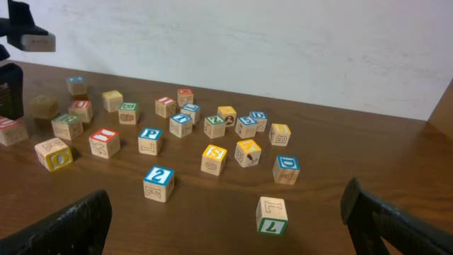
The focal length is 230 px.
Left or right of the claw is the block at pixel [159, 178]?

left

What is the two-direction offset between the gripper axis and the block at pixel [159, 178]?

left 81 mm / down 104 mm

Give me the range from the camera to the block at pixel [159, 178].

283 mm

